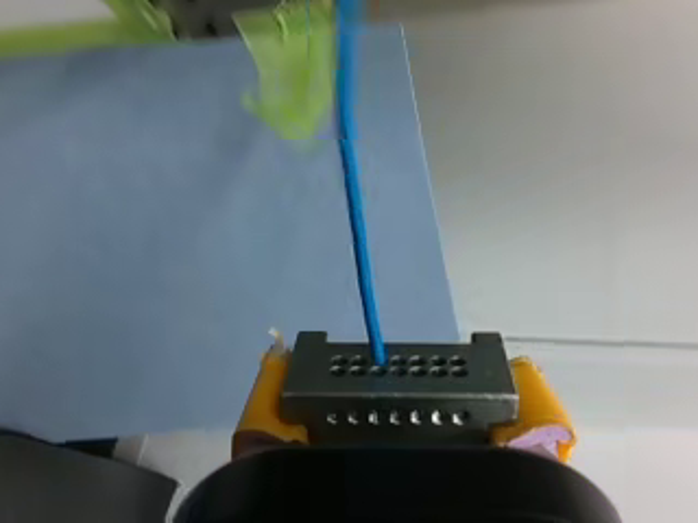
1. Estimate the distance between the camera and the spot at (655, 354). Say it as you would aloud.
Seventy-three centimetres.
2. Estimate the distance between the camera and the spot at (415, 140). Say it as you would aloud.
Sixty-one centimetres.
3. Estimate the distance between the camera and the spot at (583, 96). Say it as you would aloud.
Sixty-three centimetres.
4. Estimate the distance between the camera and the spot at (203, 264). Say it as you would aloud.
Seventy-two centimetres.
